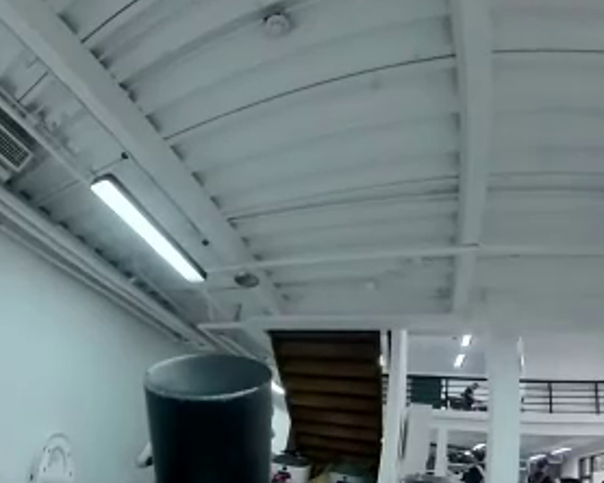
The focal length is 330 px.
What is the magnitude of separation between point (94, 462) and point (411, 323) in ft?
11.59

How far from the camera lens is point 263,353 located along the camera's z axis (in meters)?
4.54

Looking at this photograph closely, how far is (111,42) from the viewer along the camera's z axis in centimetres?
144.9

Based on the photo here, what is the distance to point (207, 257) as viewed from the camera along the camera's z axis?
297.6 cm

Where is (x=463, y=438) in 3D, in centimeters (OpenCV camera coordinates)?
(433.3, 461.1, 722.6)

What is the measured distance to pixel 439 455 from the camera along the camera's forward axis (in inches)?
256.07

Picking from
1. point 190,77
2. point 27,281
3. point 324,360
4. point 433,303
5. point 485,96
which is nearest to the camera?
point 485,96

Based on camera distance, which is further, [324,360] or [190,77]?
[324,360]

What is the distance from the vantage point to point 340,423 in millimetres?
3993

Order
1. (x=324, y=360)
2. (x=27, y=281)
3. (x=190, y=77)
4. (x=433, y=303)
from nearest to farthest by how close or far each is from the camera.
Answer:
1. (x=190, y=77)
2. (x=27, y=281)
3. (x=433, y=303)
4. (x=324, y=360)

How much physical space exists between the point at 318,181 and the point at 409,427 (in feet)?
9.99

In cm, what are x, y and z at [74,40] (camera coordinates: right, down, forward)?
(-105.5, -110.0, 138.0)

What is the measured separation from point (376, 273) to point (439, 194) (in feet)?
3.23

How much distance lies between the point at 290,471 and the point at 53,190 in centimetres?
369.8

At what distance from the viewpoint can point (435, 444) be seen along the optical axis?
6952 millimetres

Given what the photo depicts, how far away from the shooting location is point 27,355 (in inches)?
82.94

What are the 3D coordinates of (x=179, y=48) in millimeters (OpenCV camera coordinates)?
(-543, -970, 1512)

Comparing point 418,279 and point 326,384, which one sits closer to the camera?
point 418,279

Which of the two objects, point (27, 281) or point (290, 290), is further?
point (290, 290)

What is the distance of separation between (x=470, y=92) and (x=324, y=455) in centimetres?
464.0

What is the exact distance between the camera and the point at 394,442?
8.894ft

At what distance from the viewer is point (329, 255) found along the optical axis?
2.43m

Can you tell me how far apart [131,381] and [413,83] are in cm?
374.1
